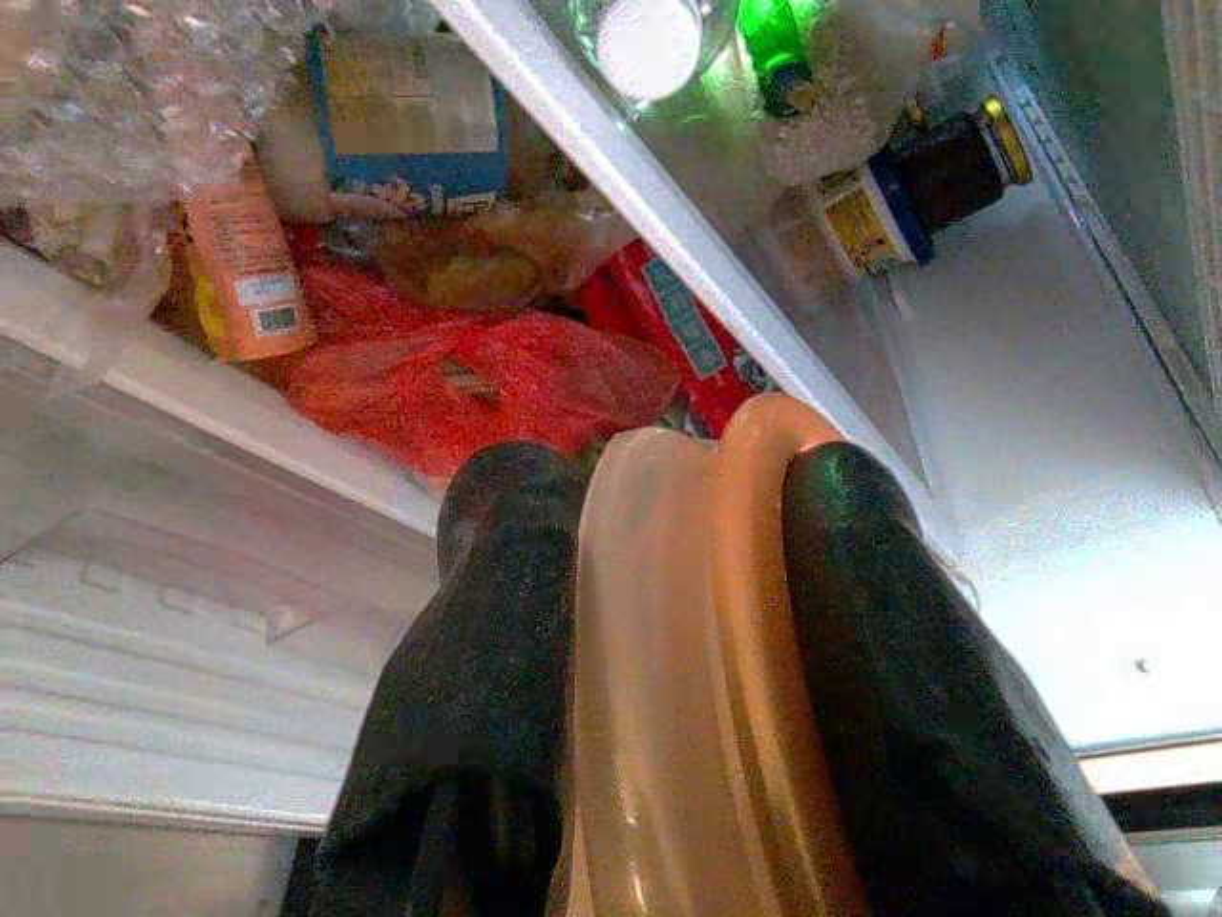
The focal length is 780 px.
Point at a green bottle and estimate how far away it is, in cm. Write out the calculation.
Position in the image: (791, 71)
Opposite edges: (752, 63), (805, 45)
Size in the image = sqrt((805 - 752)^2 + (63 - 45)^2) = 56 px
Real size ≈ 3.0 cm
Distance = focal length * real size / size in the image = 780 * 3.0 / 56 = 41.8 cm
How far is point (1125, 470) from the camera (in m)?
0.439
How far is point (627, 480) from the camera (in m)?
0.091
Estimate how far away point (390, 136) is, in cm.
32.1
